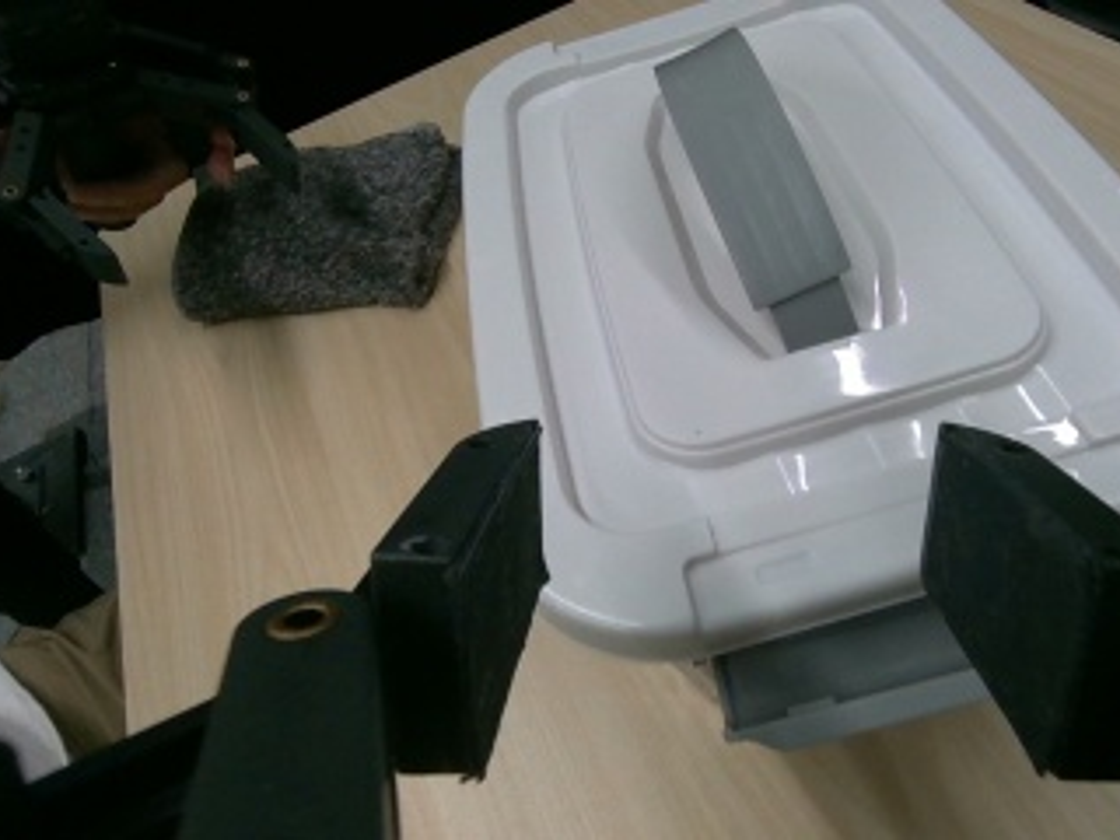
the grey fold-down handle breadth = 2.5 centimeters
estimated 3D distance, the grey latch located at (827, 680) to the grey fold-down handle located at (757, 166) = 11.7 centimeters
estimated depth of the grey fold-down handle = 18.1 centimeters
